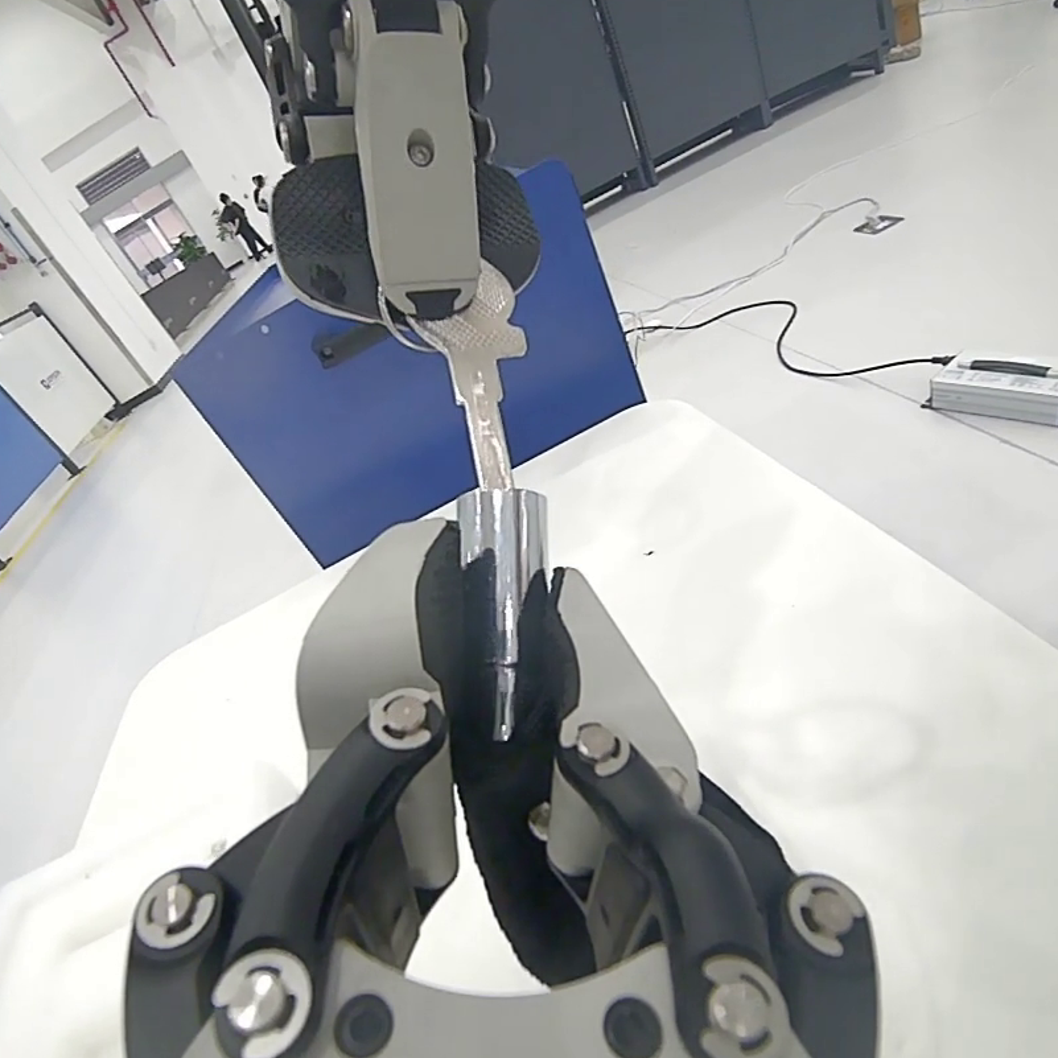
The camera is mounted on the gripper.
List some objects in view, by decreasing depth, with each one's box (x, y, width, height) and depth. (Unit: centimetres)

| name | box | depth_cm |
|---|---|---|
| dark gray cabinet | [143, 254, 87, 84] | 652.7 |
| blue barrier panel | [174, 162, 469, 403] | 63.9 |

